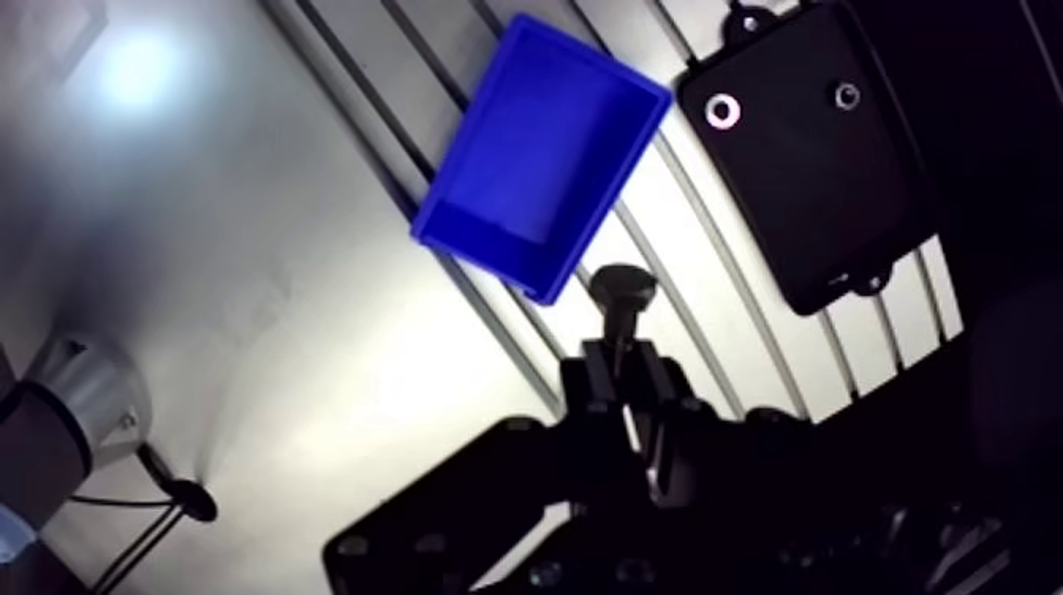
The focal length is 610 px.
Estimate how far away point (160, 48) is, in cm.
39.1
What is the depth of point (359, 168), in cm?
41.9
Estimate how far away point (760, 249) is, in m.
0.42
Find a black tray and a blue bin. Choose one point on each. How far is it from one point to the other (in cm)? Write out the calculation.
Black tray: at (807, 157), depth: about 39.4 cm
Blue bin: at (540, 149), depth: about 41.6 cm
Offset in the image plane: about 19.5 cm
Depth offset = 41.6 - 39.4 = 2.2 cm
Distance = sqrt(offset in the image plane^2 + depth offset^2) = sqrt(19.5^2 + 2.2^2) = 19.6 cm
